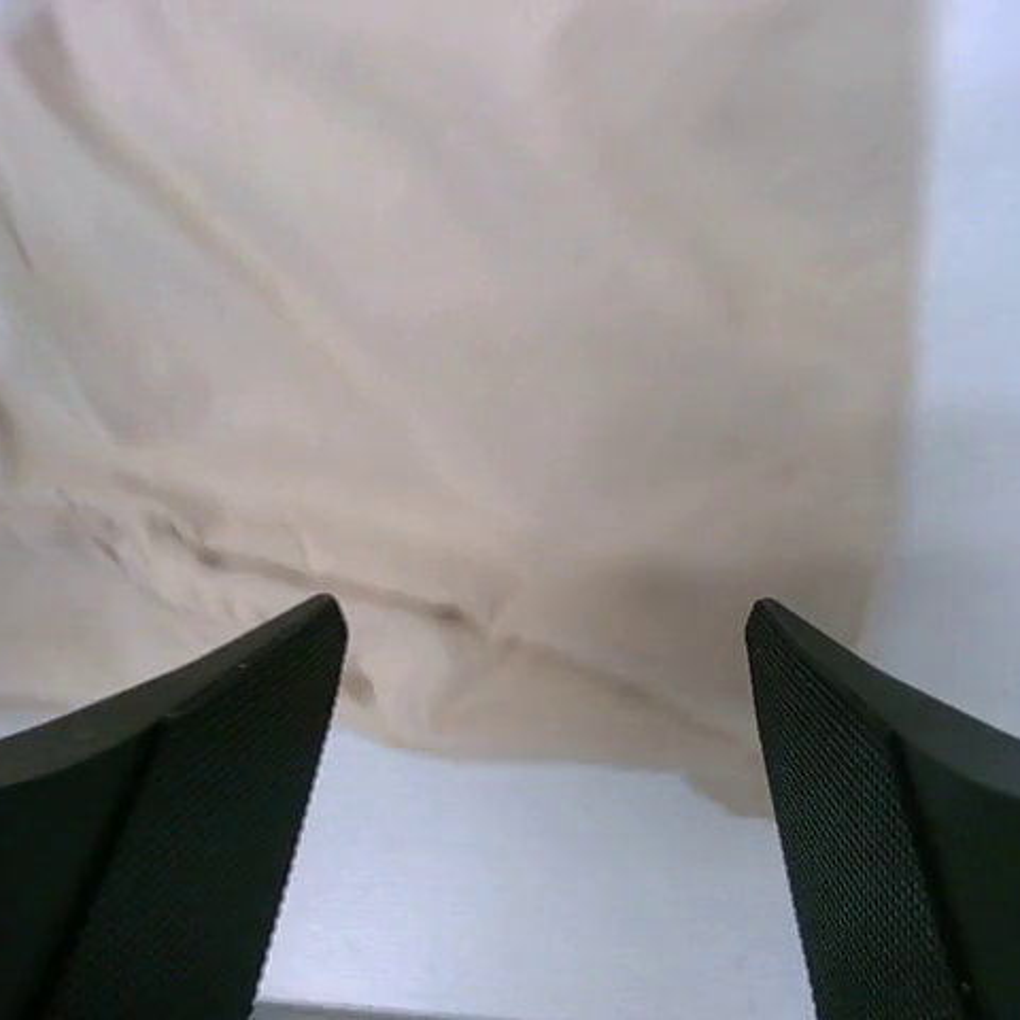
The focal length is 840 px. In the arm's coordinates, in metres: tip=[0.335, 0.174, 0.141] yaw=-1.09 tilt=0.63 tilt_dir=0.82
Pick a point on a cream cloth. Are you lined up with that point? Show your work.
Cream cloth: pixel (481, 319)
Going straight down, the gripper lands at: (654, 463)
Offset right in the image ≈ -0.057 m
Offset up in the image ≈ 0.043 m
Image right, in the arm's axes = (cos(yaw), sin(yaw)) = (cos(-1.09), sin(-1.09)) = (0.462, -0.887)
Image up, in the arm's axes = (-sin(yaw), cos(yaw)) = (0.887, 0.462)
Move = offset right × image right + offset up × image up = -0.057 × (0.462, -0.887) + 0.043 × (0.887, 0.462) = (0.012, 0.070) m
Goal = tip + move = (0.335, 0.174) + (0.012, 0.070) = (0.347, 0.244) m
Distance to move = √(0.012² + 0.070²) = 0.071 m
Lined up (within 0.02 m)? 0.071 ≥ 0.02, so no
